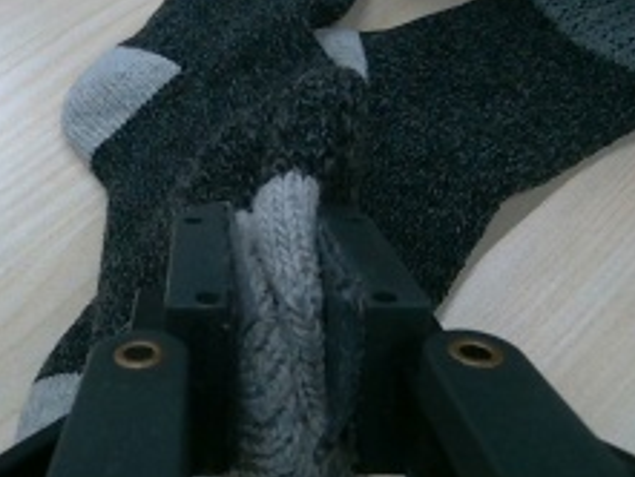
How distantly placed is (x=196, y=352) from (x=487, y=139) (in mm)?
166

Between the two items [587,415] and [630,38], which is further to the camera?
[630,38]

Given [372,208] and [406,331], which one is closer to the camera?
[406,331]

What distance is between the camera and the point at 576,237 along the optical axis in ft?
0.697

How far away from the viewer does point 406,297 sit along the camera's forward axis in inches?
3.22

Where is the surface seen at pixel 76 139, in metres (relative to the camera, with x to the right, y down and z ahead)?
(-0.088, -0.036, 0.217)

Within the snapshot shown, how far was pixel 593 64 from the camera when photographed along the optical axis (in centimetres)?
24.2

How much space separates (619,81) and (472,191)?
0.254ft

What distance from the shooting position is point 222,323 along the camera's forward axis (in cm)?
7.8

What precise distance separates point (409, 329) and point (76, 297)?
15.2 cm

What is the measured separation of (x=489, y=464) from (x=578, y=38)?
0.747ft

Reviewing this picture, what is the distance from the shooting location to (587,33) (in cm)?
24.8

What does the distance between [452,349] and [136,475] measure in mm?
39

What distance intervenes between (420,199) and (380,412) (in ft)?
0.415

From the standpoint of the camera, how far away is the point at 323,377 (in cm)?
8.9

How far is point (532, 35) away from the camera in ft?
0.820

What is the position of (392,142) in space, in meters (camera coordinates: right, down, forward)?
(0.024, -0.032, 0.214)

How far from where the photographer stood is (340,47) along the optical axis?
0.240m

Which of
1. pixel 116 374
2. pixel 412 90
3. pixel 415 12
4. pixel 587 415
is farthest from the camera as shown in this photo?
pixel 415 12

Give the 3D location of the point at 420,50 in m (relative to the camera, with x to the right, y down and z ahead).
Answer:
(0.038, -0.072, 0.243)

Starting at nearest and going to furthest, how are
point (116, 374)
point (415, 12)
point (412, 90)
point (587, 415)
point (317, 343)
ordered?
point (116, 374), point (317, 343), point (587, 415), point (412, 90), point (415, 12)

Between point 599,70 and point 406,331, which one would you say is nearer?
point 406,331

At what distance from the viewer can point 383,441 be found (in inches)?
3.27
